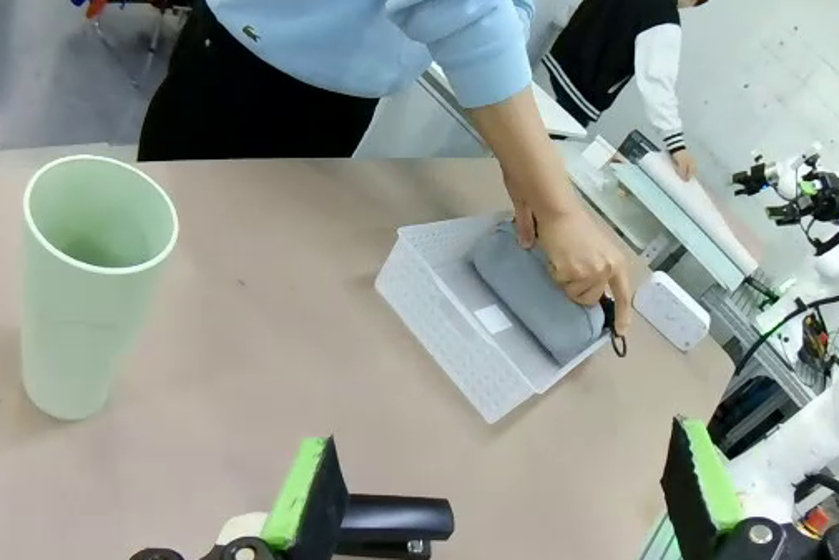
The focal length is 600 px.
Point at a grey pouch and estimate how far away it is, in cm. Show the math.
Pixel: (527, 301)
Endpoints: (487, 234), (595, 343)
Apparent size = √((595 − 487)² + (343 − 234)²) = 153 px
Real size ≈ 18.9 cm
Distance from the camera = focal length × real size / apparent size = 600 × 18.9 / 153 = 74.1 cm
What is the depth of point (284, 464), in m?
0.416
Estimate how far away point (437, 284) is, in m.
0.574
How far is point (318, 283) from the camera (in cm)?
58.1
